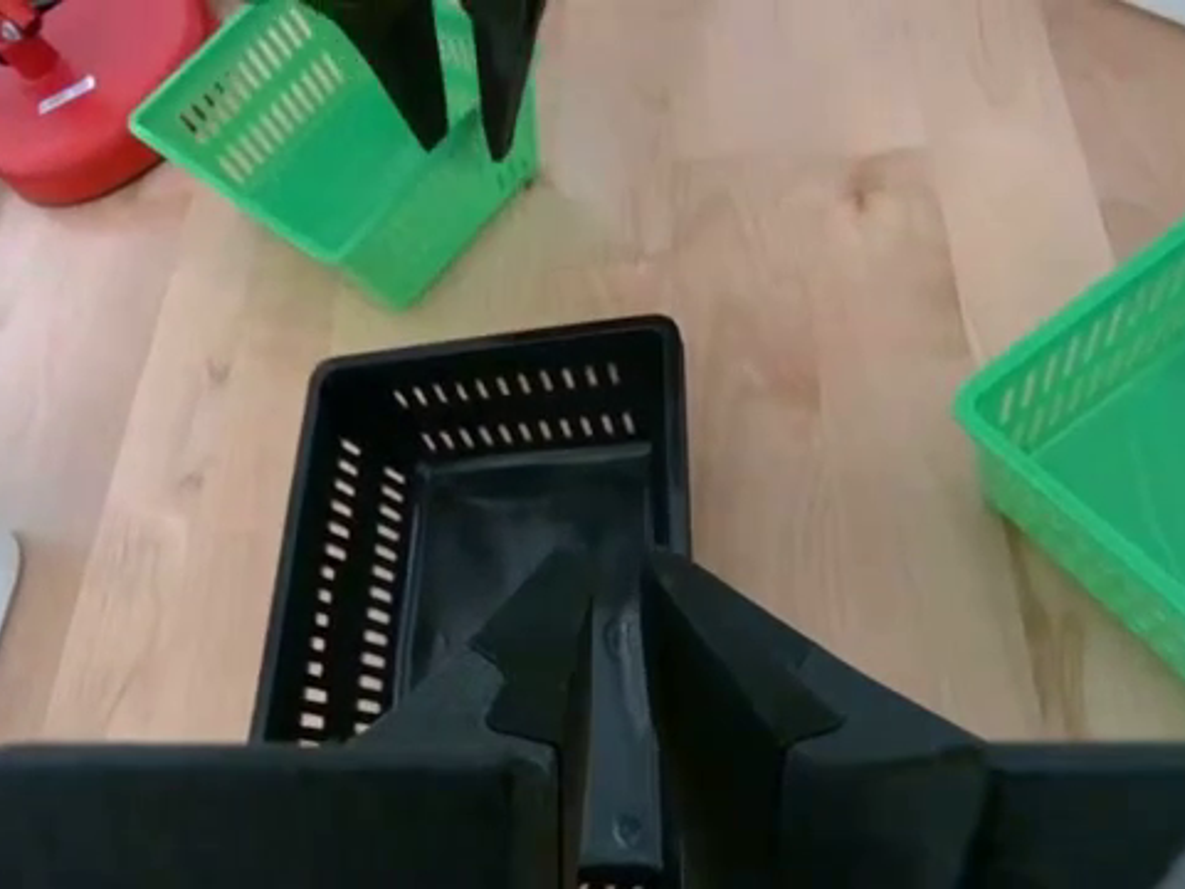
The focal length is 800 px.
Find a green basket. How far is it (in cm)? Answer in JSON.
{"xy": [1141, 418], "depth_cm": 23.0}
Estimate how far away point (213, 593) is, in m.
0.296
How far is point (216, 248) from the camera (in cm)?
37.6
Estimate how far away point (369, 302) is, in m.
0.333
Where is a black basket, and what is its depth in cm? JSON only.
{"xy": [494, 443], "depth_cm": 27.1}
